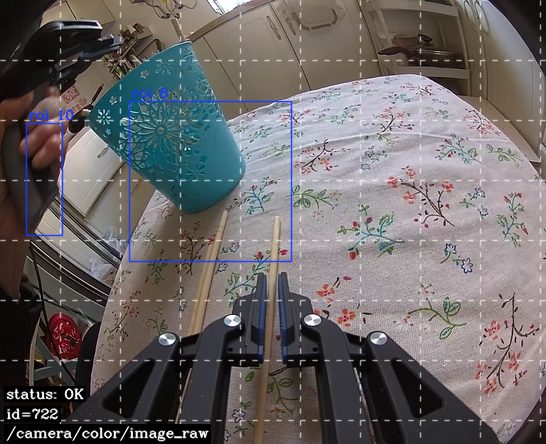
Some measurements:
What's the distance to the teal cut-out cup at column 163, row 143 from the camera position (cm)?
15.1 cm
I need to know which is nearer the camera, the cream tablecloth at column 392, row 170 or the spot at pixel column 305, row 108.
the cream tablecloth at column 392, row 170
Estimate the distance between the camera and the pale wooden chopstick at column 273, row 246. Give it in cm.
14.9 cm
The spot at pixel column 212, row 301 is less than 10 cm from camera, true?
no
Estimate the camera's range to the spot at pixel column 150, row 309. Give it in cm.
16.4 cm
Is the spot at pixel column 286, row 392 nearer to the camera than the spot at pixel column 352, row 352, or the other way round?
the spot at pixel column 352, row 352
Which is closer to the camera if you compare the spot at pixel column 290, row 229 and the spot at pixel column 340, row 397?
the spot at pixel column 340, row 397
